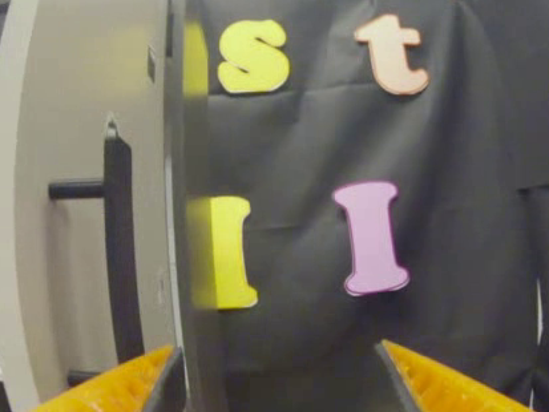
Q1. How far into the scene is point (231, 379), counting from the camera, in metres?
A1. approximately 0.847 metres

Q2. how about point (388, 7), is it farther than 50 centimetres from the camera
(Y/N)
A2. Y

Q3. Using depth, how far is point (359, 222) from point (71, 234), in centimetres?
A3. approximately 75.0 centimetres

